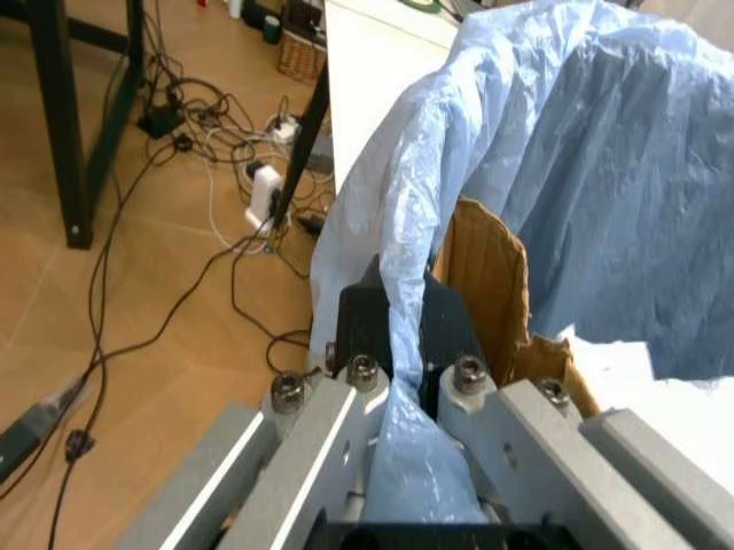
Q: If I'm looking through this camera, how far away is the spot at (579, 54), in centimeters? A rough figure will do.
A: 16 cm
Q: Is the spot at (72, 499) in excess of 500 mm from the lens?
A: yes
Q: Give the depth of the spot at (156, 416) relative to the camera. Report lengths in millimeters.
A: 914 mm
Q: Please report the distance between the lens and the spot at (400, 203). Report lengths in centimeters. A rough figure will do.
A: 11 cm
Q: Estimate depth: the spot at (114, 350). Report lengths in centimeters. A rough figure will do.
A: 96 cm
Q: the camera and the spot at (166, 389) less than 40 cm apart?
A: no
